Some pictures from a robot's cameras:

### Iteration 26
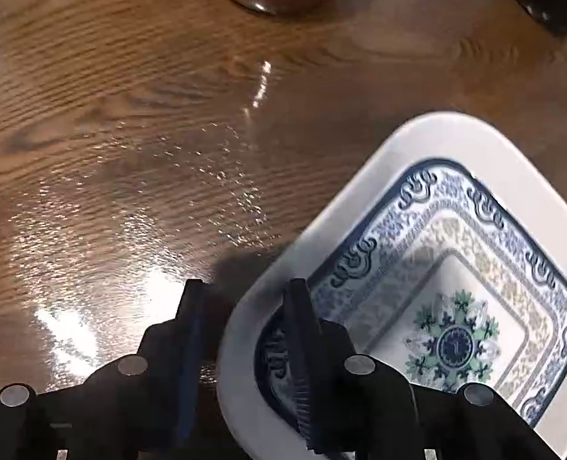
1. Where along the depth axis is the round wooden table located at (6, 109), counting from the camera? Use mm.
About 143 millimeters
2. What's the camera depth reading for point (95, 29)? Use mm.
About 158 millimeters
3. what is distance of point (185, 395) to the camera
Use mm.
About 78 millimeters

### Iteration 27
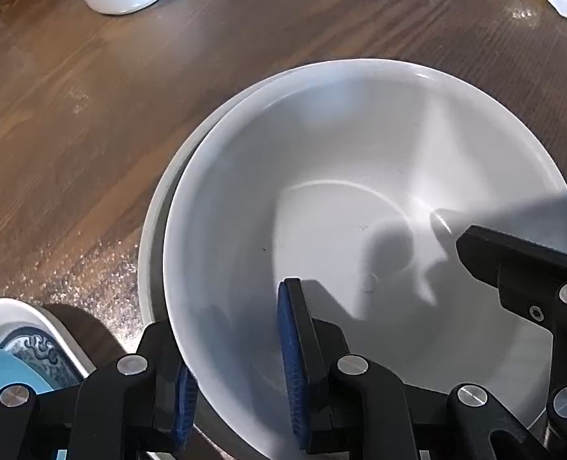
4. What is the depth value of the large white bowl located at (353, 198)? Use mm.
About 141 millimeters
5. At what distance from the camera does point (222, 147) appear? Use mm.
About 102 millimeters
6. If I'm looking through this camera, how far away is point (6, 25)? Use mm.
About 239 millimeters
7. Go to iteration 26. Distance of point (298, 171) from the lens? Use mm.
About 150 millimeters
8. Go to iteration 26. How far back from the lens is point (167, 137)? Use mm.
About 148 millimeters
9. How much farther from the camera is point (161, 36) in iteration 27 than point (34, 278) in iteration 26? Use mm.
87 millimeters
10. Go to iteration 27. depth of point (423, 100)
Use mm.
About 117 millimeters
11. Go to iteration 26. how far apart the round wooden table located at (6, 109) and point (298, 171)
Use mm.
About 136 millimeters
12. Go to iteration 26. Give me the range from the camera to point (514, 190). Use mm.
About 149 millimeters
